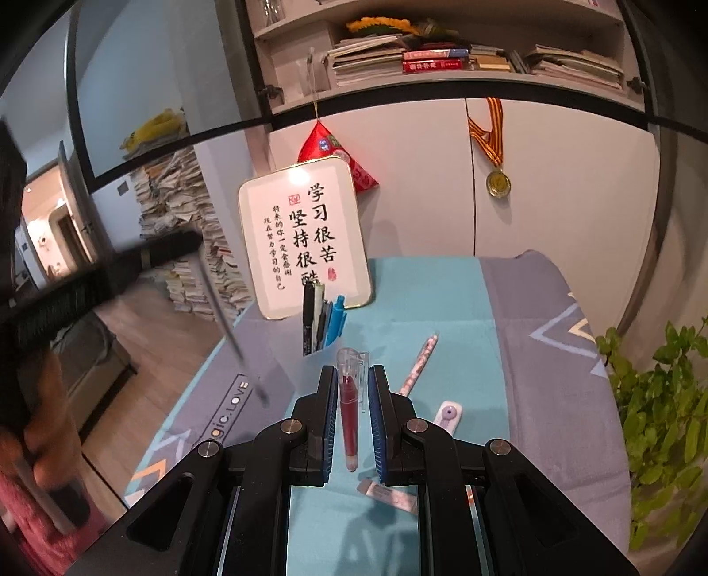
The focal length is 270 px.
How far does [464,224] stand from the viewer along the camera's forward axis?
0.608 m

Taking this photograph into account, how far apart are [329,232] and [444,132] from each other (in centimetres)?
36.5

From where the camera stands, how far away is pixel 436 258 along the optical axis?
505 mm

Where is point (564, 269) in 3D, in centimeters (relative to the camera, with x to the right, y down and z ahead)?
(55.9, -8.6, 55.3)

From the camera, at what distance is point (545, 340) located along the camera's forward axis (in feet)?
0.965

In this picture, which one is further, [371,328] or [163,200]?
[163,200]

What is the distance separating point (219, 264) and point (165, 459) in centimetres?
99.7

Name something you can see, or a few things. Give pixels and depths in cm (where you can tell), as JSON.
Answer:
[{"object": "patterned pen", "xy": [421, 363], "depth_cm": 31.2}, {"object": "framed sign", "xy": [305, 235], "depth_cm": 41.2}, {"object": "white eraser", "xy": [387, 491], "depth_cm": 19.9}, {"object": "purple tape dispenser", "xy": [448, 417], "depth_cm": 24.0}, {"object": "red pen", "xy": [348, 417]}, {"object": "cup", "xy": [330, 350]}]

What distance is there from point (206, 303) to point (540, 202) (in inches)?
60.37

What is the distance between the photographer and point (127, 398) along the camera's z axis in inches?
40.91

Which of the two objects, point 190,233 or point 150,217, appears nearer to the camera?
point 190,233

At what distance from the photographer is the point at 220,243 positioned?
40.07 inches

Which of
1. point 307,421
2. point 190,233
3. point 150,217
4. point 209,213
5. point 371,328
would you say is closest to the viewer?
point 307,421

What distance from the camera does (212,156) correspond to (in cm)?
65.2

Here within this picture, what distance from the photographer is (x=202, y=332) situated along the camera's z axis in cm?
137.1

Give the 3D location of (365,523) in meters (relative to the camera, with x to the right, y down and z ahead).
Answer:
(0.012, 0.194, 0.182)

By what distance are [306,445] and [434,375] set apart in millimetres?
257

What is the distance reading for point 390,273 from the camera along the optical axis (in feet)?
1.616
